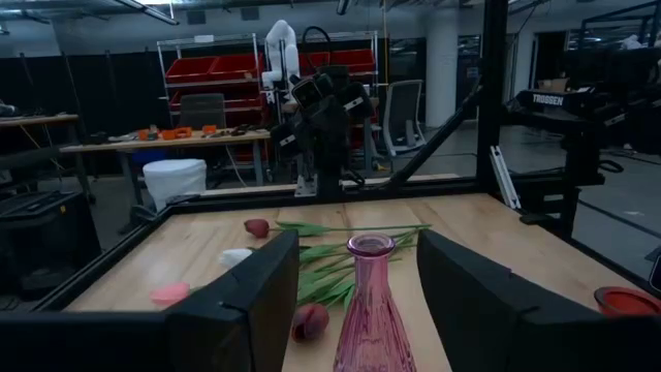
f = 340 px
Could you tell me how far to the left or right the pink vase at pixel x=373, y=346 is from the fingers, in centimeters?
Right: 1.9 cm.

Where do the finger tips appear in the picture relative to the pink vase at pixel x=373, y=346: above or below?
Above.

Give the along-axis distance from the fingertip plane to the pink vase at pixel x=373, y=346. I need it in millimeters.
90 mm.

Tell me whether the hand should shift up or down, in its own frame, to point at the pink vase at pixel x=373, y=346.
Down.

